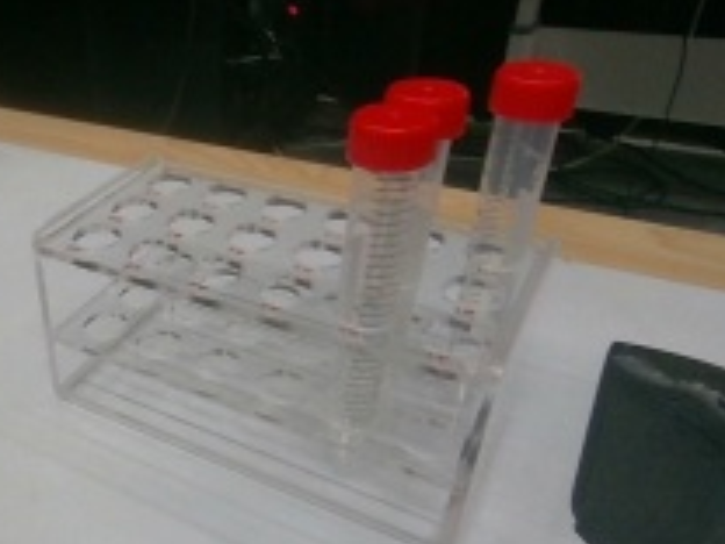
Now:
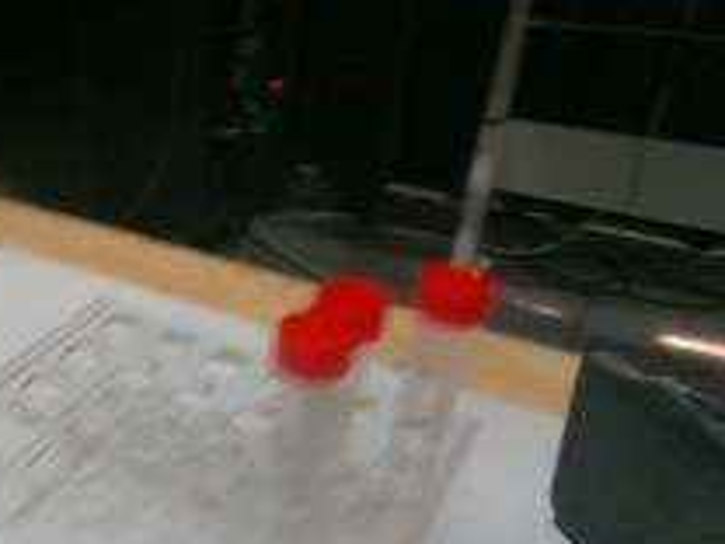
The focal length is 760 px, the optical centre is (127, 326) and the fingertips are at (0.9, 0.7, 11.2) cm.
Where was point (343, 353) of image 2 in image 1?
[425, 139]
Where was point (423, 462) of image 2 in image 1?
[503, 280]
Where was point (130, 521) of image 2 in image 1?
[195, 366]
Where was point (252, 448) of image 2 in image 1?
[319, 280]
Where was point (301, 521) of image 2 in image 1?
[376, 344]
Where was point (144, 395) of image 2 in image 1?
[204, 236]
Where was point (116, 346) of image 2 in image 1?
[170, 196]
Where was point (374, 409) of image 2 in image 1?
[448, 237]
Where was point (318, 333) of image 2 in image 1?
[398, 120]
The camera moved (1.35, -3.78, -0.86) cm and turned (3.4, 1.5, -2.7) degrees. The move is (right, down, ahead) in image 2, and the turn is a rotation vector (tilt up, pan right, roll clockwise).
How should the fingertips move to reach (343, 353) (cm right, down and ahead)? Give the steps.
In image 1: (425, 139)
Lens distortion: small
With the camera's turn undone = (425, 139) rotated by (-3.4, -1.5, 2.7) degrees = (406, 201)
Disparity in y = 201 − 353 = -152 px
Pixels from centre = 201 − 326 = -125 px
Depth = (focal length × move down − pixels from centre × move ahead) ÷ disparity = (760 × (-3.78) − (-125) × (-0.86)) ÷ (-152) = (-2872.8 − 107.5) ÷ (-152) = -2980.3 ÷ (-152) = 19.6 cm
Right of the camera = (x − centre x) × depth ÷ focal length = (343 − 127) × 19.6 ÷ 760 = 5.6 cm
Down from the camera = (y − centre y) × depth ÷ focal length = (353 − 326) × 19.6 ÷ 760 = 0.7 cm
From the fingertips = (right, down, depth) − fingertips = (5.6, 0.7, 19.6) − (0.9, 0.7, 11.2) = (4.7, 0.0, 8.4) cm
Between the fingers? no
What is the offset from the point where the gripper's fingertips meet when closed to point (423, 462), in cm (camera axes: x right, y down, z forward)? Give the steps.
In image 1: (503, 280)
Lens distortion: small
With the camera's turn undone = (503, 280) rotated by (-3.4, -1.5, 2.7) degrees = (479, 342)
Disparity in y = 342 − 462 = -120 px
Pixels from centre = 342 − 326 = 16 px
Depth = (focal length × move down − pixels from centre × move ahead) ÷ disparity = (760 × (-3.78) − 16 × (-0.86)) ÷ (-120) = (-2872.8 − (-13.76)) ÷ (-120) = -2859.04 ÷ (-120) = 23.8 cm
Right of the camera = (x − centre x) × depth ÷ focal length = (423 − 127) × 23.8 ÷ 760 = 9.3 cm
Down from the camera = (y − centre y) × depth ÷ focal length = (462 − 326) × 23.8 ÷ 760 = 4.3 cm
From the fingertips = (right, down, depth) − fingertips = (9.3, 4.3, 23.8) − (0.9, 0.7, 11.2) = (8.4, 3.6, 12.6) cm
Between the fingers? no
